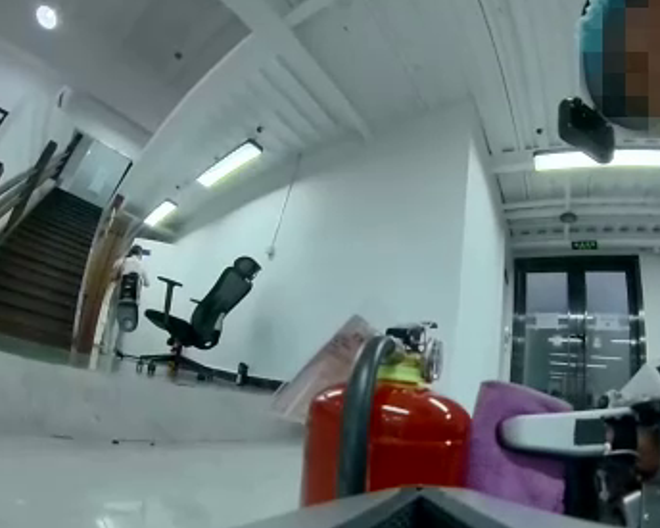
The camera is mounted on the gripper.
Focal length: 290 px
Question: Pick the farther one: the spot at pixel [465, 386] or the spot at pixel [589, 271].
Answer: The spot at pixel [589, 271]

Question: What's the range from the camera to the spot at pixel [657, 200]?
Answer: 1.87 m

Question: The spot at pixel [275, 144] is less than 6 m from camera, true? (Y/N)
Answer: Y

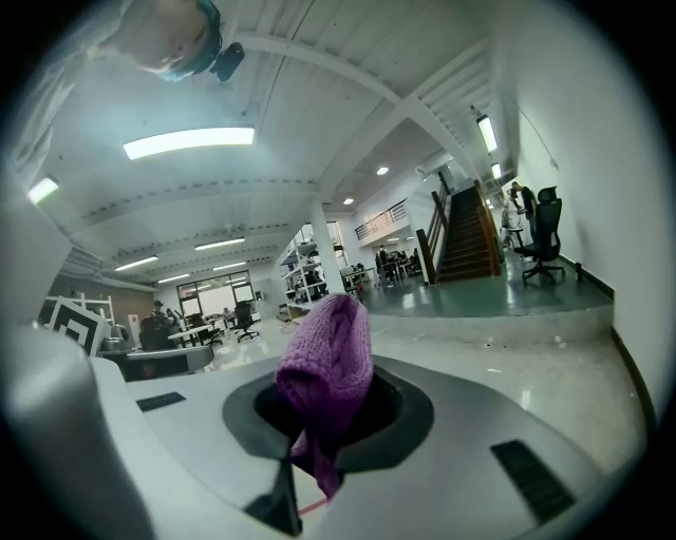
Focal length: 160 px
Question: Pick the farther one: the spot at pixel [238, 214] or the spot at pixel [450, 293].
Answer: The spot at pixel [238, 214]

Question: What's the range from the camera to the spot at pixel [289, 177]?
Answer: 2.41 m

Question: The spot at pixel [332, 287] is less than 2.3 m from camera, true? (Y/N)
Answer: N

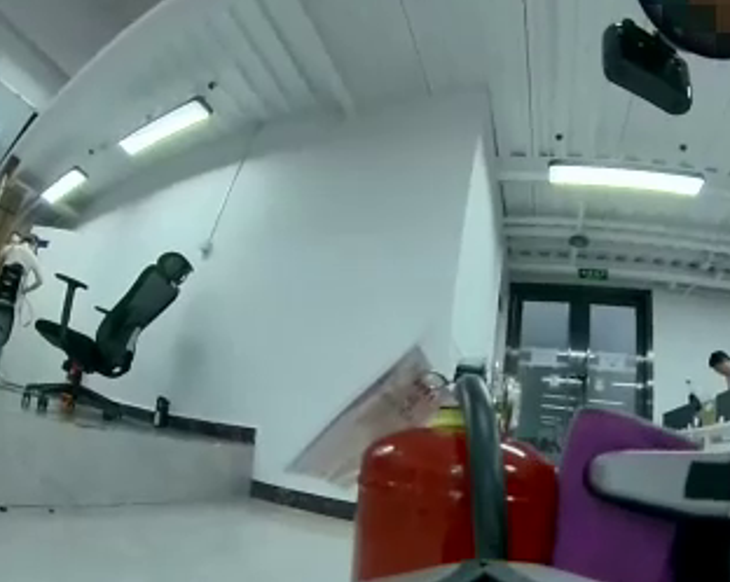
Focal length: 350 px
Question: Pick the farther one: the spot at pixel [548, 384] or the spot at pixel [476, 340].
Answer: The spot at pixel [548, 384]

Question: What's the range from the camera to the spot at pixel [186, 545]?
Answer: 0.91 m

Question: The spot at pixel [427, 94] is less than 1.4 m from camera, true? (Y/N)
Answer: N

